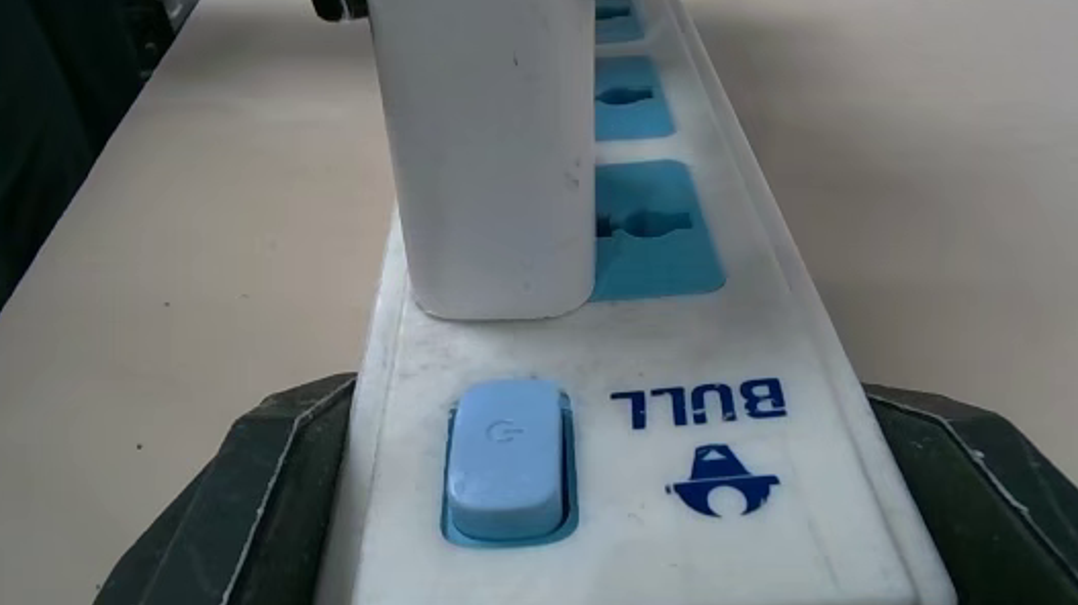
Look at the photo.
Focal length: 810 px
Query: Do you know how wide the rounded blue switch is, in centimetres?
Result: about 1.1 cm
Query: Give me the direct distance from the rounded blue switch to the power strip. I need it in centimetres.
Result: about 2.1 cm
Query: Distance of the rounded blue switch from the lens, in centimetres?
Result: about 7.5 cm
Query: i need the depth for the power strip
I need it in centimetres.
Result: about 8.0 cm
